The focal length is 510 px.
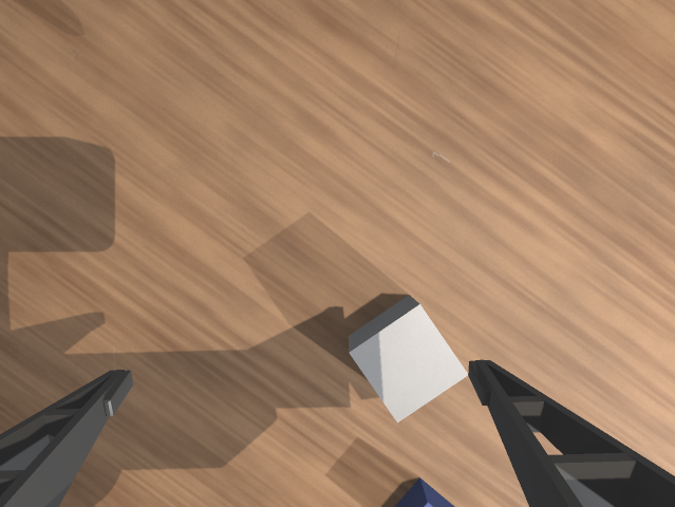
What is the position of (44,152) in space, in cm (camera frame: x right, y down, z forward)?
(-13.5, -4.7, 23.6)

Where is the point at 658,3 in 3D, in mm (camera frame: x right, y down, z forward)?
(145, -113, 229)

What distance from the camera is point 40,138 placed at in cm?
23.6

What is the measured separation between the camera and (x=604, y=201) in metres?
0.233

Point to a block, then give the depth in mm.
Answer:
(405,358), 202 mm

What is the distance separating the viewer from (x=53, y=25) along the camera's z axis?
0.767 ft

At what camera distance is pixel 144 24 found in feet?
0.765

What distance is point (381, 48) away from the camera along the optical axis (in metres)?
0.232

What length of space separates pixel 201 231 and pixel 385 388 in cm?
10.9

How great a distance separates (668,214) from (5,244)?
306mm

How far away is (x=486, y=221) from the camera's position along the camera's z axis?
23.4 centimetres

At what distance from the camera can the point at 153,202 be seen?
0.773 ft

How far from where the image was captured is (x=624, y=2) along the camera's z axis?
0.230 m

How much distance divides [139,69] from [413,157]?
13.2 centimetres

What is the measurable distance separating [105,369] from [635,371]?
0.246m
